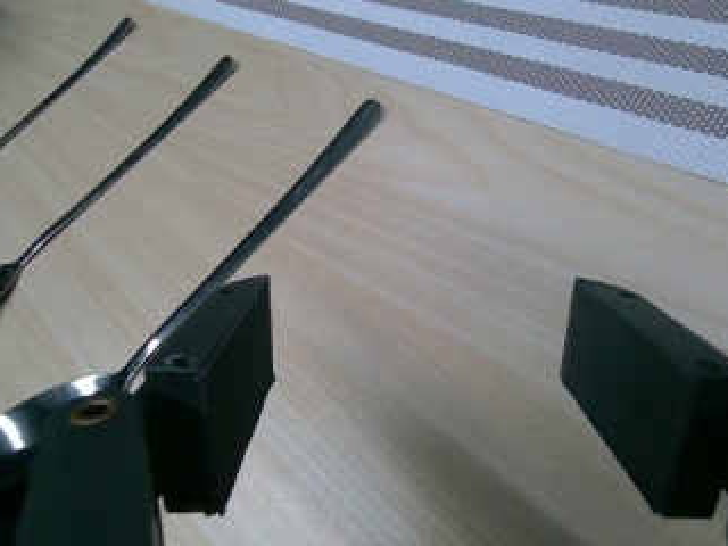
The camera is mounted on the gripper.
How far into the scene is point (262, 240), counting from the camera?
7.0in
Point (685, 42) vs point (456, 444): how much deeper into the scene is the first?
1.4in
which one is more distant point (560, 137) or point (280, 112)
point (280, 112)
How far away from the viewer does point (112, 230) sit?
8.2in
